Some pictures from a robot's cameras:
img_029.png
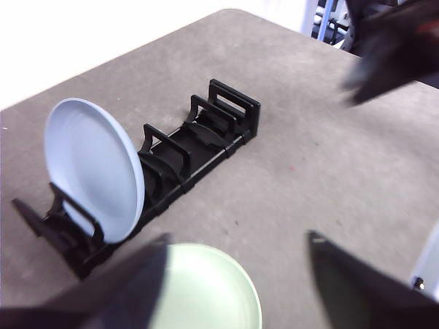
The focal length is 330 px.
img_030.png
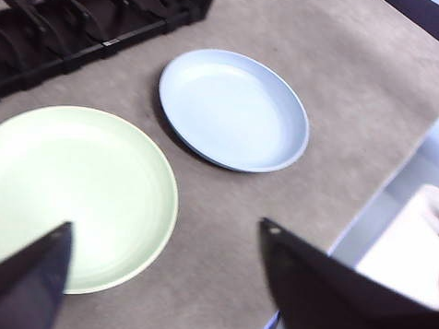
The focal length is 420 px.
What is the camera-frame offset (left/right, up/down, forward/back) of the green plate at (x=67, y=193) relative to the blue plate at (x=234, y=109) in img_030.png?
Left: 18.7cm, then down: 9.7cm, then back: 13.5cm.
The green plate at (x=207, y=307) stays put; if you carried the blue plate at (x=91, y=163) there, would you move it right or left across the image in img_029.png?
Right.
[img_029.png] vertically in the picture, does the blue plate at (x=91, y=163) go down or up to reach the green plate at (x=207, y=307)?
Down.
